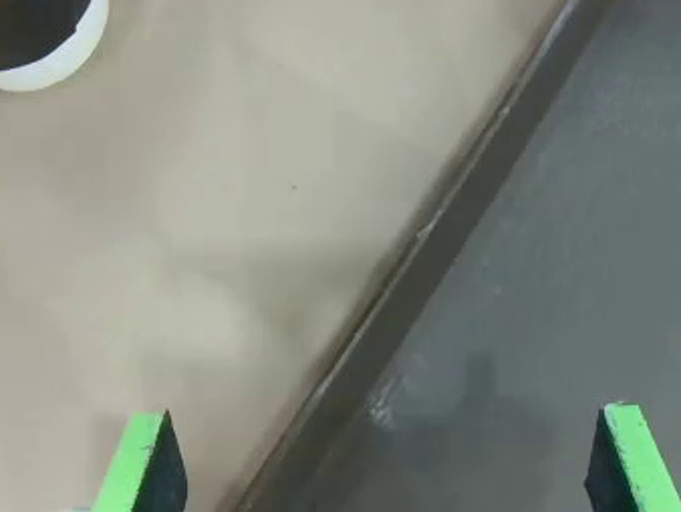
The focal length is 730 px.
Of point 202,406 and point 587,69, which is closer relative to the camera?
point 202,406

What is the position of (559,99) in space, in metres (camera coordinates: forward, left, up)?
(0.260, -0.081, 0.058)

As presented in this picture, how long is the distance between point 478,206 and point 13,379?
6.81 inches

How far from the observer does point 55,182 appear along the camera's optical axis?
0.796 ft

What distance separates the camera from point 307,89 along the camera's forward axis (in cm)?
25.4

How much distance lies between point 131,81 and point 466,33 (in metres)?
0.12

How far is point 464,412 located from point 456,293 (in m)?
0.04

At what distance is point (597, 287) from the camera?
0.26 meters

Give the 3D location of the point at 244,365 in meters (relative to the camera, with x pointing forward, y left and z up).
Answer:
(0.244, 0.032, -0.037)

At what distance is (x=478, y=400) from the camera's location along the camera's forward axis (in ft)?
0.81

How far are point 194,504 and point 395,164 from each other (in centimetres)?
13.8

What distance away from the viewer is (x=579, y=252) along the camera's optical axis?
10.08 inches

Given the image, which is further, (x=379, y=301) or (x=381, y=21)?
(x=381, y=21)

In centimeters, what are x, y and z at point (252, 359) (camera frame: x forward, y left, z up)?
(24.5, 3.0, -3.5)

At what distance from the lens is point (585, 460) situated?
250mm

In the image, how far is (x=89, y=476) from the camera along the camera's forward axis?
0.773 ft

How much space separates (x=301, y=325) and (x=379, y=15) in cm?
11.6

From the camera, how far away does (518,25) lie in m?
0.27

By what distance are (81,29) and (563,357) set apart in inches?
7.91

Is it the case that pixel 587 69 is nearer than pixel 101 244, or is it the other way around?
pixel 101 244

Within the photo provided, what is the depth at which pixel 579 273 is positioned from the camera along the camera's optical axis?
0.838 ft
